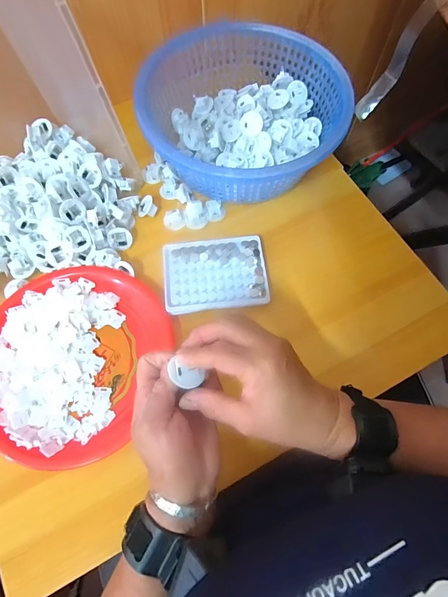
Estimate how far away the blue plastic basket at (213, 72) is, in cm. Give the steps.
Opposite edges: (134, 111), (354, 111)
Real size ≈ 30.7 cm
Size in pixels = 354 - 134 = 220 px
Focal length ≈ 350 px
Distance = focal length × real size / size in pixels = 350 × 30.7 / 220 = 48.8 cm
